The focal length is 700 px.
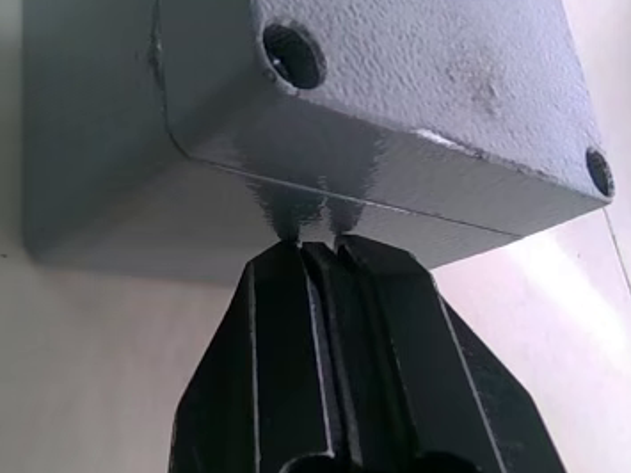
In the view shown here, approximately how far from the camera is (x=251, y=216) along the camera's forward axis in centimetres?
9.3

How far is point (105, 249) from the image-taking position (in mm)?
98

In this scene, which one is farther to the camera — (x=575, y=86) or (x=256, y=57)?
(x=575, y=86)

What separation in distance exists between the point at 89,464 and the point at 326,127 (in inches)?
2.21

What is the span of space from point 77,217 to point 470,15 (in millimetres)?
59

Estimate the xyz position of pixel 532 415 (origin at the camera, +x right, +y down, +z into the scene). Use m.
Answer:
(0.021, 0.018, 0.071)

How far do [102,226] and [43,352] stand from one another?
0.063ft

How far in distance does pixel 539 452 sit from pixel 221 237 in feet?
0.169

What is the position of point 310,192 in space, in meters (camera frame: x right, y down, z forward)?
(-0.001, -0.005, 0.088)

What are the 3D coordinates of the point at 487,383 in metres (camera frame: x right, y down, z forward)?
(0.018, 0.015, 0.075)

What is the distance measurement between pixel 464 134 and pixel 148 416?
0.059 m

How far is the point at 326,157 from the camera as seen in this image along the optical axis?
0.079 meters

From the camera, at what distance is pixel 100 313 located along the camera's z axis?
0.326 ft

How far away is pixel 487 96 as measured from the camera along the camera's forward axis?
9.1 cm

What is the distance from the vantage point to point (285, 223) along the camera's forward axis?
0.319ft

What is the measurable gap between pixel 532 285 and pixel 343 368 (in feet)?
0.422

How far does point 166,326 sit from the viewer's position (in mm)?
106

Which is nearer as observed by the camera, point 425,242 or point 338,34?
point 338,34

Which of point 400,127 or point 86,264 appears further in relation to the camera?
point 86,264

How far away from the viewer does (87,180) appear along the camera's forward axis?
0.086 m

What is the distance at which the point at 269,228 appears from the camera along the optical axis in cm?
9.8
